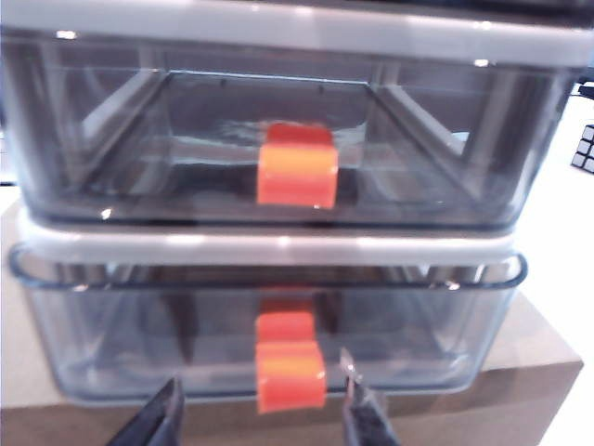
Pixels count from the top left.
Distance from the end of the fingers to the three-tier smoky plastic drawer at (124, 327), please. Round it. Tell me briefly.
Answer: Straight-line range from the fingertips to the three-tier smoky plastic drawer at (124, 327): 5cm.
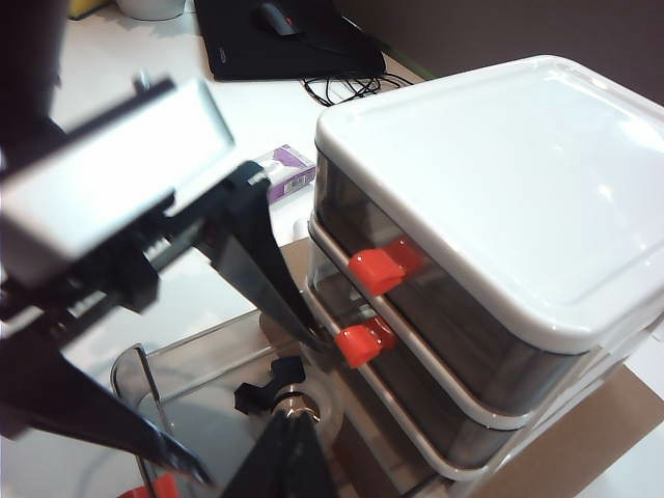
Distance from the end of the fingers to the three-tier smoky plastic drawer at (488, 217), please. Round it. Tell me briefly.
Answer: Straight-line range from the fingertips to the three-tier smoky plastic drawer at (488, 217): 10cm.
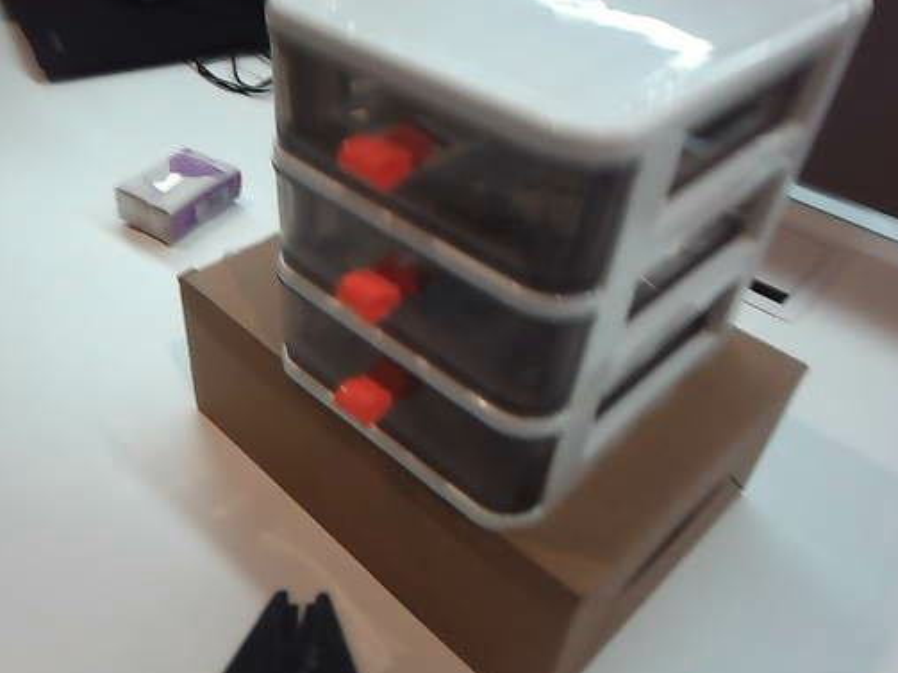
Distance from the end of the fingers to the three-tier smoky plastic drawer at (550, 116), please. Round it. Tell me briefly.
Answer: Straight-line range from the fingertips to the three-tier smoky plastic drawer at (550, 116): 13cm.
